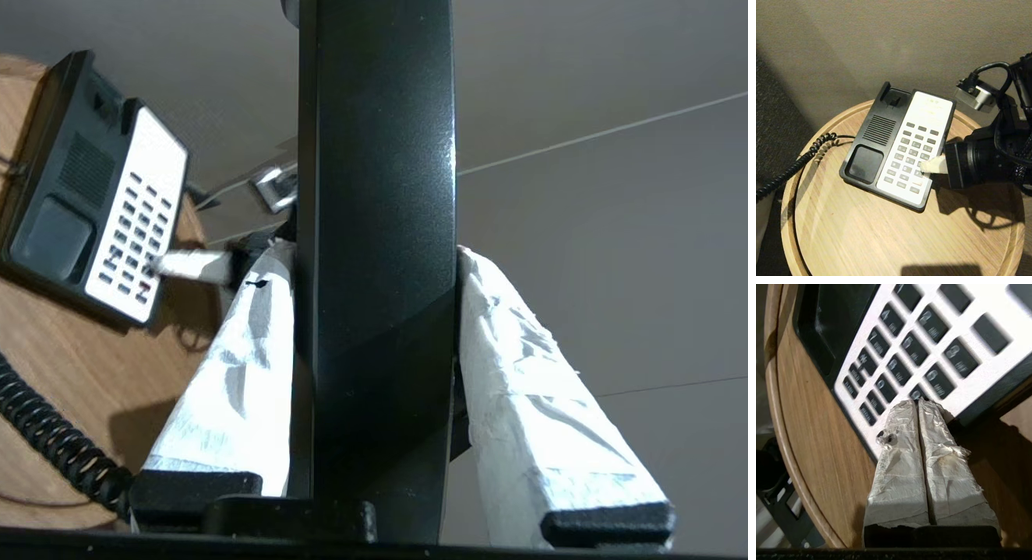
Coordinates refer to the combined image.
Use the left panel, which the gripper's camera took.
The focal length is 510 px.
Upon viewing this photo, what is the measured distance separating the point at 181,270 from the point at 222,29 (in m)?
0.29

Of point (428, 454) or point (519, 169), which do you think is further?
point (519, 169)

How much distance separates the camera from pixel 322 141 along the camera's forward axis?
0.328 feet

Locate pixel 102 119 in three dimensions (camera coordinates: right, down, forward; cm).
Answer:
(-23.6, -14.0, 42.3)

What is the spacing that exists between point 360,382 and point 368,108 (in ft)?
0.18

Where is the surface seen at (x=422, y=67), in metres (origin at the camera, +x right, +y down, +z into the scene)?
(0.010, -0.043, 0.104)

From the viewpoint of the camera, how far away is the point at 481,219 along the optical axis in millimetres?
1076

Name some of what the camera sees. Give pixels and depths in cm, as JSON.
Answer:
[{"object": "handset", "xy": [377, 232], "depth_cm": 10.2}]

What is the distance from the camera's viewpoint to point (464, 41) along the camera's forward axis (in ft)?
2.25

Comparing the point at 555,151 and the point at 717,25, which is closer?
the point at 717,25

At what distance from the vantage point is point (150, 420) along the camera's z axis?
1.562ft

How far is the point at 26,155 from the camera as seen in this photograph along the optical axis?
37.5 cm

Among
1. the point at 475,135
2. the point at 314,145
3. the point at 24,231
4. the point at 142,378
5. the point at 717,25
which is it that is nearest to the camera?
the point at 314,145

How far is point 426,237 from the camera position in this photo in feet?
0.34

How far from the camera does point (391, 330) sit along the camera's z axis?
10.2 cm

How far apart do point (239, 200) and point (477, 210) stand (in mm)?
499

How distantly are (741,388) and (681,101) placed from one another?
0.52 meters

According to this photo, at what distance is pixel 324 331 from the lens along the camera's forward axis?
9.9 centimetres
